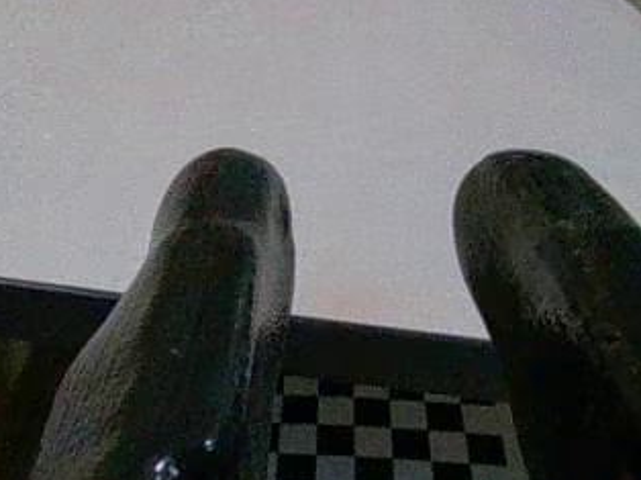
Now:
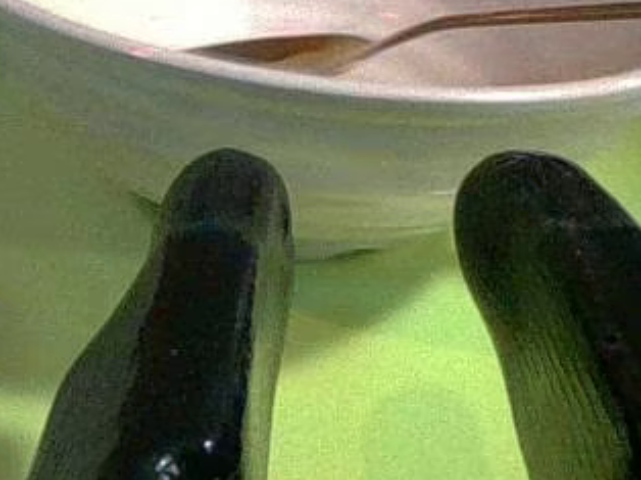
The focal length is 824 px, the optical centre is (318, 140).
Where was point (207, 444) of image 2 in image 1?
on the gripper
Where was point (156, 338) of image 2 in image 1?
on the gripper
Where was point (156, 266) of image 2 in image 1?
on the gripper
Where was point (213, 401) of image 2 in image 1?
on the gripper
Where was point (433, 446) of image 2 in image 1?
out of view
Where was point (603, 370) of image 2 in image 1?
on the gripper
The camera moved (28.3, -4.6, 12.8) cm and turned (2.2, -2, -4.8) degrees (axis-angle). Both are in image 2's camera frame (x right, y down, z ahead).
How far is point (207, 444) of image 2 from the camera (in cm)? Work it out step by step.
Same point in image 1: it moves with the camera, so can't triangulate
Depth ≈ 5.8 cm
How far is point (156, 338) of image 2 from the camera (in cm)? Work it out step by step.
Same point in image 1: it moves with the camera, so can't triangulate
Depth ≈ 6.5 cm
